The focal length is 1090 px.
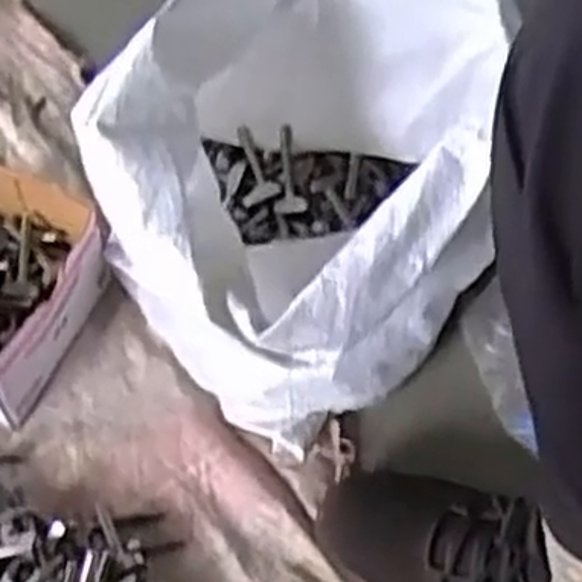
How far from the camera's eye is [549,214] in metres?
0.403

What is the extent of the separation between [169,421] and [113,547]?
0.332 feet

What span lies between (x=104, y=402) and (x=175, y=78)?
25.4 centimetres

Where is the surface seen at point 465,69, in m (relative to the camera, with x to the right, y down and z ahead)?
(0.100, -0.125, 0.636)

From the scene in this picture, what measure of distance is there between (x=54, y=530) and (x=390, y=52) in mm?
369

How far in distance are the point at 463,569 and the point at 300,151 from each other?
1.025ft

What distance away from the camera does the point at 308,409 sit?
2.353 ft

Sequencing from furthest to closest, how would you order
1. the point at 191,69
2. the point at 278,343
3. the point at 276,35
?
the point at 276,35
the point at 191,69
the point at 278,343

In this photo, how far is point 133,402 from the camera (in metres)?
0.760

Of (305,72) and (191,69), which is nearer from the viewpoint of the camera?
(191,69)

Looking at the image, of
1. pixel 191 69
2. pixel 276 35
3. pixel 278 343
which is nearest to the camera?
pixel 278 343

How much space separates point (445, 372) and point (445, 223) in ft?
0.725

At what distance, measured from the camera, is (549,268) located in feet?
1.345

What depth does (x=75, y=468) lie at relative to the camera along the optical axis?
731mm

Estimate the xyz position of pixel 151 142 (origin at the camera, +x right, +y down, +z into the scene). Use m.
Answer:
(-0.073, -0.077, 0.584)

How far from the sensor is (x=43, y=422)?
751 mm

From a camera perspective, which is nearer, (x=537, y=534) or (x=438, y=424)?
(x=537, y=534)

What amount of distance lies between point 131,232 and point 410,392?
0.846ft

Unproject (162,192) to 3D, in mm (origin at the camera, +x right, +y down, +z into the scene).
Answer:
(-66, -50, 572)

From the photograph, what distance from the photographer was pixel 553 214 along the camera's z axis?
0.408 meters

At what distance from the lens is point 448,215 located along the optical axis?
0.559m

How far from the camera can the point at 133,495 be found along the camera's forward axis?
2.368 feet
